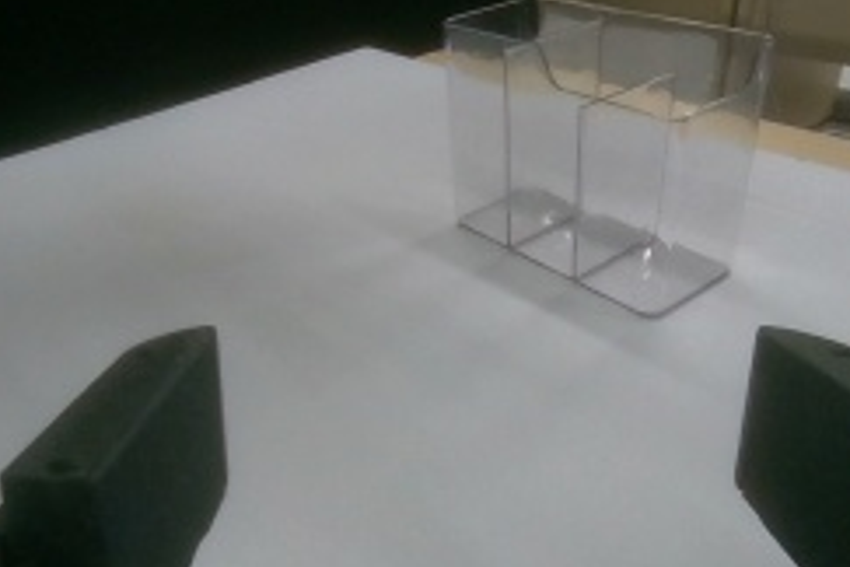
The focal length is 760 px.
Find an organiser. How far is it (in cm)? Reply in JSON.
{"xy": [606, 148], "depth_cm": 29.1}
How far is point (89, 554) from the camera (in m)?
0.07
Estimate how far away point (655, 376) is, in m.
0.28
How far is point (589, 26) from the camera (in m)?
0.34
